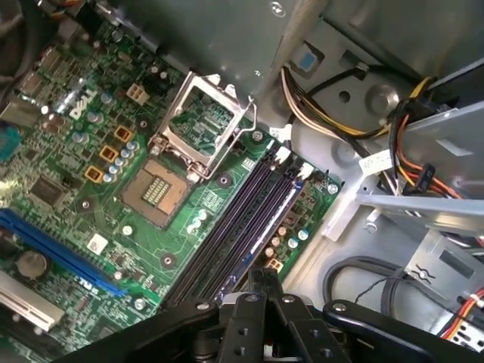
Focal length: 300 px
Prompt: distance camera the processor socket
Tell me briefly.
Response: It's 0.226 m away.

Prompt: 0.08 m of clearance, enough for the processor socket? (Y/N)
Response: Y

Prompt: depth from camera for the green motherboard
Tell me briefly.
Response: About 0.224 m.

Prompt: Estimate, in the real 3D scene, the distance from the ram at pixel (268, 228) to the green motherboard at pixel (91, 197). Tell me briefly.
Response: Estimated: 0.135 m.

